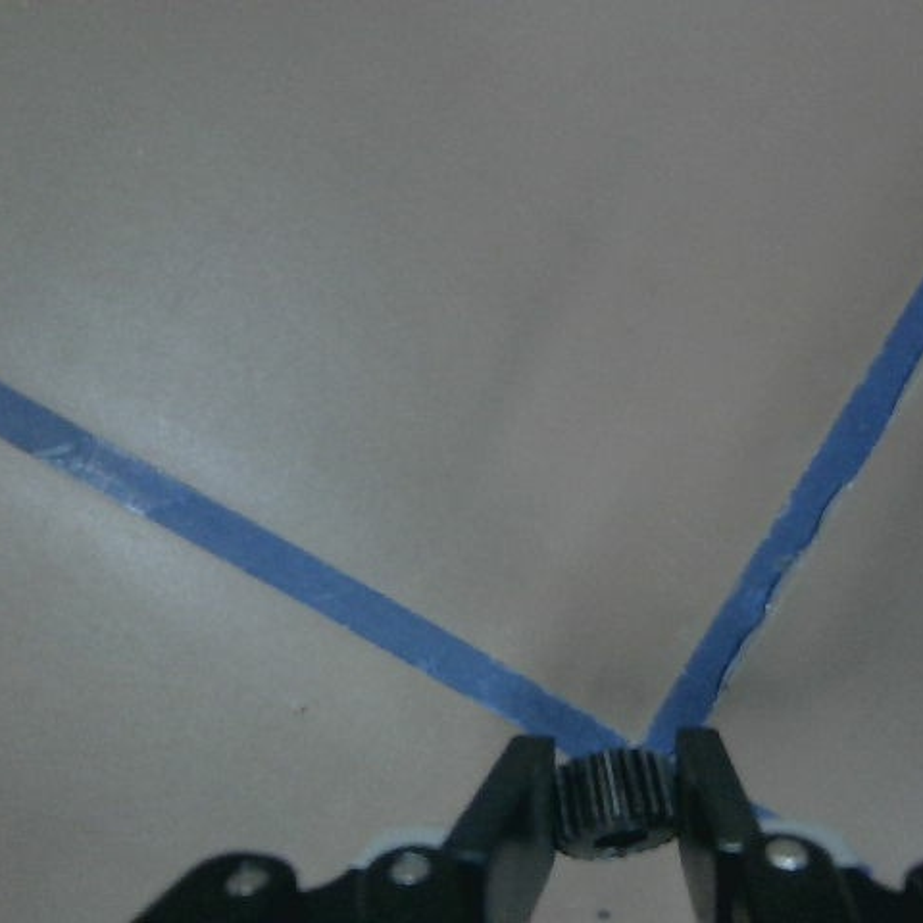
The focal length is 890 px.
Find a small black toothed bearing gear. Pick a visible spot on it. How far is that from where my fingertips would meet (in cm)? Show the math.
Where the fingertips would meet: pixel (604, 783), depth ≈ 16.0 cm
Small black toothed bearing gear: pixel (614, 793), depth ≈ 13.9 cm
Forward = object depth − fingertip depth = 13.9 − 16.0 = -2.1 cm
Right of the fingertips ≈ 0.0 cm
Down from the fingertips ≈ -0.6 cm
Total distance = √(forward² + right² + down²) = √((-2.1)² + 0.0² + (-0.6)²) = 2.2 cm
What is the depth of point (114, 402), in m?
0.184
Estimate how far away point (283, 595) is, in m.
0.187
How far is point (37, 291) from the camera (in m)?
0.182
